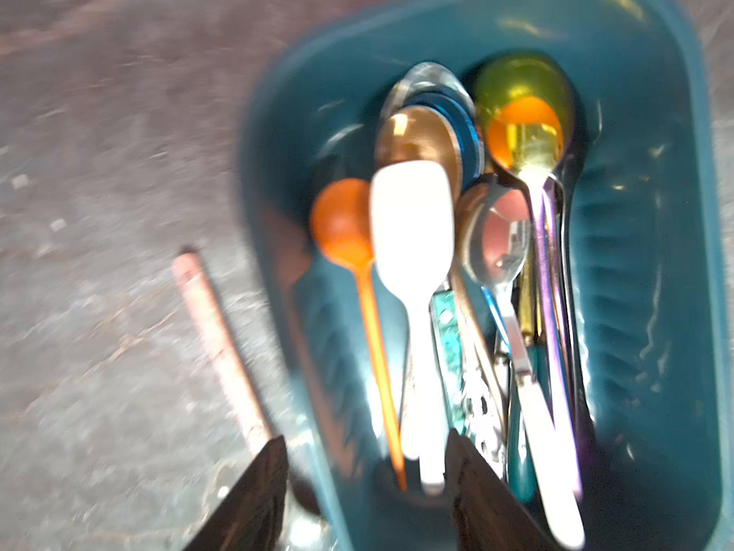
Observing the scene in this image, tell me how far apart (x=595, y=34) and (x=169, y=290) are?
234 millimetres

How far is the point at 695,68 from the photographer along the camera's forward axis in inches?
4.10

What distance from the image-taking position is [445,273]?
164mm

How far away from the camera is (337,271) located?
0.179 meters

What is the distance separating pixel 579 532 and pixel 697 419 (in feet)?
0.244

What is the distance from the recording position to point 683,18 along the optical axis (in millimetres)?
102

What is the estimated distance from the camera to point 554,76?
13.6 centimetres

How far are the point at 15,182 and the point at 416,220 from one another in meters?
0.226

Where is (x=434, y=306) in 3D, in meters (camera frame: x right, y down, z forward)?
(0.037, 0.016, 0.174)

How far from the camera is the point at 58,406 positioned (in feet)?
0.660

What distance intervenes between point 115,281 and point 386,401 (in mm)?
172

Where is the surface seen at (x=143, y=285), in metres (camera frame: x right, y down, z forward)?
(-0.131, 0.005, 0.187)

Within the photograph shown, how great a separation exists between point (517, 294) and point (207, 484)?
219mm

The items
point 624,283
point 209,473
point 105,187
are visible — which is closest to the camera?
point 624,283

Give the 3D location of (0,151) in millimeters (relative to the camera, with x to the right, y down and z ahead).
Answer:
(-205, -65, 178)

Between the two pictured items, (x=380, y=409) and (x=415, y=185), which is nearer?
(x=415, y=185)

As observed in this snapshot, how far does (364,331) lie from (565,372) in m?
0.106

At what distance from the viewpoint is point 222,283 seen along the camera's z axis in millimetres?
186

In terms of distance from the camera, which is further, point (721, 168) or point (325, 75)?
point (721, 168)

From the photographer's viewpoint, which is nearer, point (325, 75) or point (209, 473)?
point (325, 75)

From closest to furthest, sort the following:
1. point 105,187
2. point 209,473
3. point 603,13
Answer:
point 603,13, point 105,187, point 209,473

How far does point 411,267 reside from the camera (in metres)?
0.162

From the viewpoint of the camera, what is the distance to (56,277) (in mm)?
188
